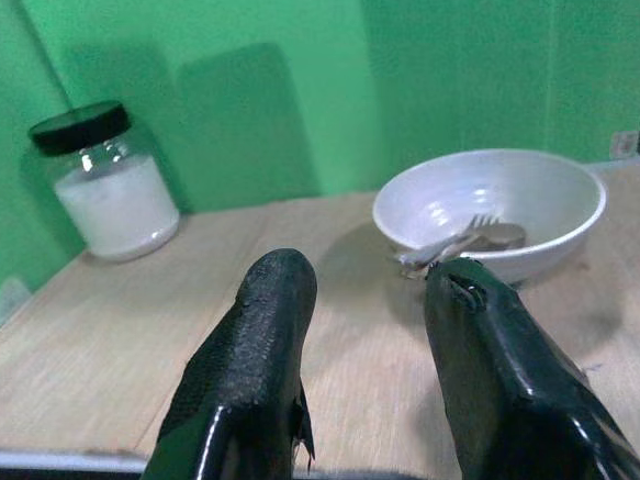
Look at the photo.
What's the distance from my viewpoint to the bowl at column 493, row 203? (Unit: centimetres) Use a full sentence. Looking through the camera, the bowl at column 493, row 203 is about 35.4 centimetres away.
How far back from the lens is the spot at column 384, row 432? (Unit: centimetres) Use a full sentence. Relative to the camera, the spot at column 384, row 432 sits at a depth of 23.6 centimetres.
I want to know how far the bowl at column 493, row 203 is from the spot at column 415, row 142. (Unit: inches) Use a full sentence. distance from the bowl at column 493, row 203 to the spot at column 415, row 142 is roughly 4.5 inches
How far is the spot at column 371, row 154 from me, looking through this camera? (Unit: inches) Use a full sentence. The spot at column 371, row 154 sits 17.7 inches from the camera.
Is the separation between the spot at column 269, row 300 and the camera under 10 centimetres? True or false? True.
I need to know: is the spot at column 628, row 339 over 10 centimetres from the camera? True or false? True.
